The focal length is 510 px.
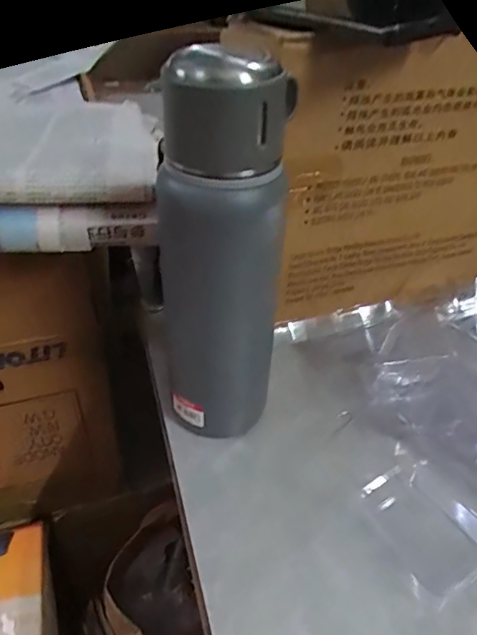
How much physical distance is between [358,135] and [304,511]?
0.298m

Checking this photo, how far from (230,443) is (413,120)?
0.307 meters

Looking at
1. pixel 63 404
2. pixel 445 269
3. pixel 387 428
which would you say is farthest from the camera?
pixel 63 404

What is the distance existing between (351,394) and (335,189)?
0.181 m

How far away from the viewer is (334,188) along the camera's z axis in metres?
0.439

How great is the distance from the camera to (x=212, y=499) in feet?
1.240

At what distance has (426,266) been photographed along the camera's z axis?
1.753 feet

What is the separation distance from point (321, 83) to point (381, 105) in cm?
5.9

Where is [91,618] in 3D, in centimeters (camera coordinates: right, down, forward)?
(-18.5, 38.0, 63.8)

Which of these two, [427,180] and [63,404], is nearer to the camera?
[427,180]

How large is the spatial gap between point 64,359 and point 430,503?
39.4 cm

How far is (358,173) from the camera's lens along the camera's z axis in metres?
0.437

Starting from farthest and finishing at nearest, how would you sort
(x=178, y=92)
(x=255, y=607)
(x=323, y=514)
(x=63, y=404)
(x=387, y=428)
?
(x=63, y=404) → (x=387, y=428) → (x=323, y=514) → (x=255, y=607) → (x=178, y=92)

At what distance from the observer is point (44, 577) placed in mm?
618

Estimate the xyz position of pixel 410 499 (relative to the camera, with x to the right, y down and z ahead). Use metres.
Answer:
(0.128, 0.135, 0.375)

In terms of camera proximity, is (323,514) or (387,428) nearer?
(323,514)

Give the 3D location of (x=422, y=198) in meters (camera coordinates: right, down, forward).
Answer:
(0.173, -0.112, 0.477)

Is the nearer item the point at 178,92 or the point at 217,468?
the point at 178,92

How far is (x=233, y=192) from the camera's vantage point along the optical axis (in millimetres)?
286

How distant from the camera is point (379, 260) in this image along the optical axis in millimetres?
507

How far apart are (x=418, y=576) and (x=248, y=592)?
0.112 meters

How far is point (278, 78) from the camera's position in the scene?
265mm

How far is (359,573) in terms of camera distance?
33.7 cm
